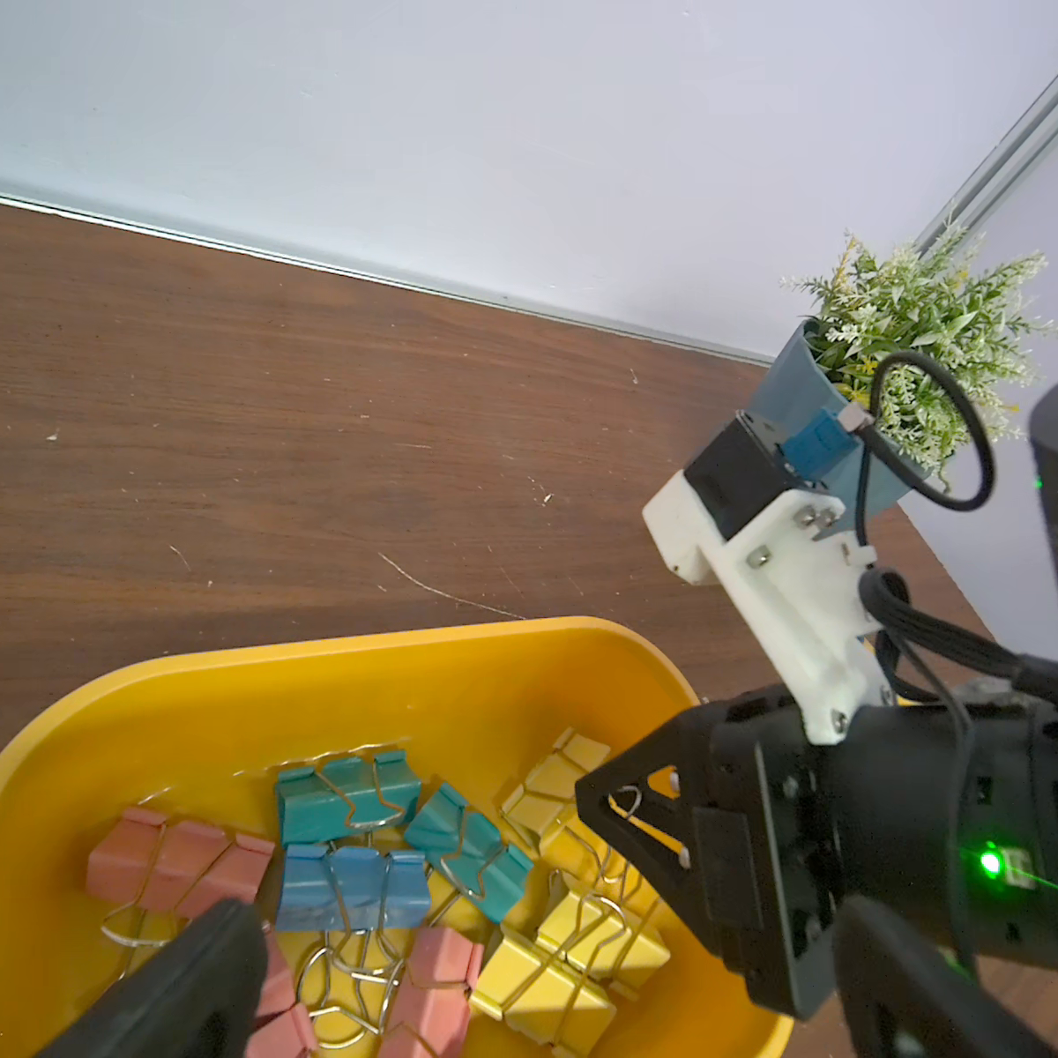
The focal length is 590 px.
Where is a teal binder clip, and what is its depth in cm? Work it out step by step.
Pixel: (483, 865)
Edges: (422, 805), (519, 899)
Apparent span = sqrt((519 - 422)^2 + (899 - 805)^2) = 135 px
Actual span ≈ 5.2 cm
Distance = focal length * actual span / apparent span = 590 * 5.2 / 135 = 22.7 cm
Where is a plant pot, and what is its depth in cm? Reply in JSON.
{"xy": [795, 394], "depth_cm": 39.8}
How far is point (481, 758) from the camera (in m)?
0.278
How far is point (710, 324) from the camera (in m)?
0.614
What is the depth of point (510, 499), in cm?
38.2
